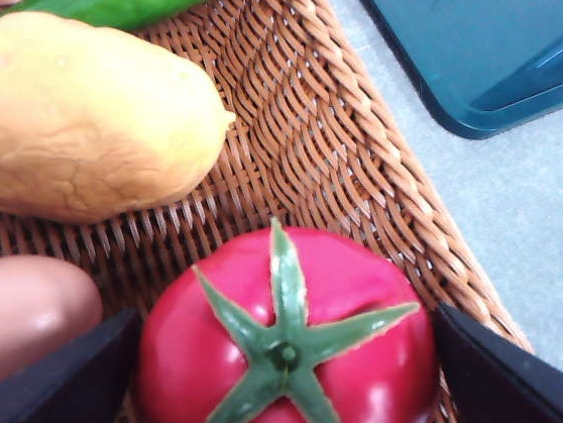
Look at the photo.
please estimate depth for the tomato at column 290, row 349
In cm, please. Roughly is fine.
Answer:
10
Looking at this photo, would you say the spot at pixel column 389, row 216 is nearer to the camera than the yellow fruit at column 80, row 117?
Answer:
No
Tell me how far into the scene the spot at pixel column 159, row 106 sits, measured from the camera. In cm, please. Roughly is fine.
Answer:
14
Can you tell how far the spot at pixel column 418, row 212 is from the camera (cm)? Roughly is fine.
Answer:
14
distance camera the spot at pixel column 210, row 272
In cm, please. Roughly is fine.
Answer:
12
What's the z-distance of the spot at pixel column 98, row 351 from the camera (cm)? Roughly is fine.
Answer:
10
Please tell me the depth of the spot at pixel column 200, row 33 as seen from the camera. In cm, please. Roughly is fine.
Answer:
22
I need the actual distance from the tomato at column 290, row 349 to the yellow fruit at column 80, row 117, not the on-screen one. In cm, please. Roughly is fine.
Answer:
9
